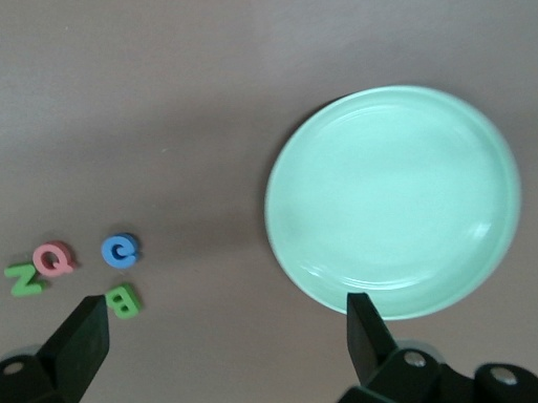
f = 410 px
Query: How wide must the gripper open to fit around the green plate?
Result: about 7.9 in
